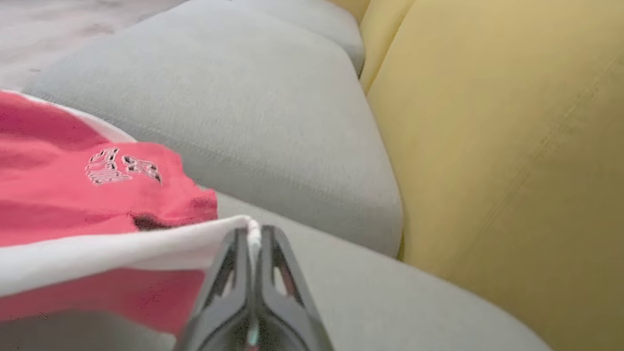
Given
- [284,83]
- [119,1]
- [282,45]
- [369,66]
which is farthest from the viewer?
[119,1]

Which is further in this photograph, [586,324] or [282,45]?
[282,45]

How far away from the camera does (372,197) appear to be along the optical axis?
613 mm

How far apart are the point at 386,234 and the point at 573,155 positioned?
0.233 metres

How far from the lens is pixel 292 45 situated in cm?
110.7

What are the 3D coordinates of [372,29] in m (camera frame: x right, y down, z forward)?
(0.243, -0.599, 1.905)

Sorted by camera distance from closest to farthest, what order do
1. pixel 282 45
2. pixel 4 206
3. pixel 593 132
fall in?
pixel 4 206
pixel 593 132
pixel 282 45

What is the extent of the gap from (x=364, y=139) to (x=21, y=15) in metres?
1.658

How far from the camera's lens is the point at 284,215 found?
564 millimetres

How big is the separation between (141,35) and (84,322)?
2.179ft

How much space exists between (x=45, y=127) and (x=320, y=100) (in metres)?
0.596

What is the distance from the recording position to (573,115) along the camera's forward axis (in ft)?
1.561

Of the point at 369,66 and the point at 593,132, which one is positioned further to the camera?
the point at 369,66

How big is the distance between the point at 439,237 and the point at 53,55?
1458mm

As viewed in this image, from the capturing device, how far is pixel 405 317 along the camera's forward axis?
0.347 meters

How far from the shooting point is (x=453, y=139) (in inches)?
25.71

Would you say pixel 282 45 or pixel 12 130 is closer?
pixel 12 130

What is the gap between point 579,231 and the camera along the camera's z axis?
502 mm

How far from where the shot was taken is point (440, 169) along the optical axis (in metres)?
0.650

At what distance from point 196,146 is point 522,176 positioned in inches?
14.71

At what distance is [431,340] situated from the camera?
1.093ft

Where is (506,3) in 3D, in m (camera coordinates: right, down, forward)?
(0.298, -0.267, 0.743)

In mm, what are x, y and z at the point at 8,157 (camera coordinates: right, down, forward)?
(-158, -10, 209)
